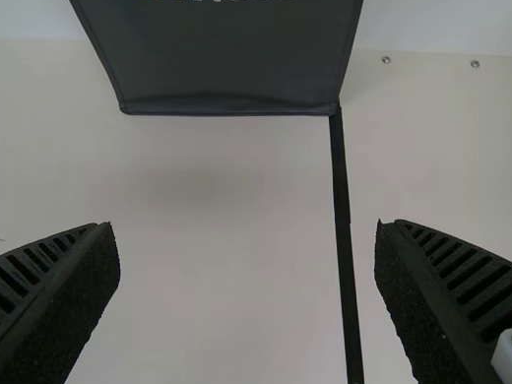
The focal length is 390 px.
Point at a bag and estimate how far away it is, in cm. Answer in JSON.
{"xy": [189, 42], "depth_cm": 41.4}
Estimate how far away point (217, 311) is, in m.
0.421
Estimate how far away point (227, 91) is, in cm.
49.0
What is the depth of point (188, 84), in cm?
47.8
